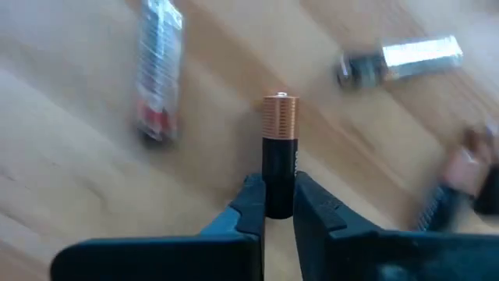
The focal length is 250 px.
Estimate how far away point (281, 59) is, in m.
0.109
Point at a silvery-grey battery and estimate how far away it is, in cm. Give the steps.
Pixel: (418, 57)
Edges: (395, 44), (402, 77)
Size in pixels = sqrt((402 - 395)^2 + (77 - 44)^2) = 34 px
True size ≈ 1.6 cm
Distance from the camera = focal length * true size / size in pixels = 250 * 1.6 / 34 = 11.8 cm
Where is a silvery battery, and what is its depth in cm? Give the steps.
Pixel: (160, 43)
Edges: (138, 69), (179, 71)
Size in pixels = sqrt((179 - 138)^2 + (71 - 69)^2) = 41 px
True size ≈ 1.6 cm
Distance from the camera = focal length * true size / size in pixels = 250 * 1.6 / 41 = 9.8 cm
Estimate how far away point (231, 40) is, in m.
0.104
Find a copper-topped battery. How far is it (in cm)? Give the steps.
Pixel: (279, 122)
Edges: (279, 139), (280, 92)
Size in pixels = sqrt((280 - 279)^2 + (139 - 92)^2) = 47 px
True size ≈ 1.8 cm
Distance from the camera = focal length * true size / size in pixels = 250 * 1.8 / 47 = 9.6 cm
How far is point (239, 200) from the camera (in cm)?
7.8
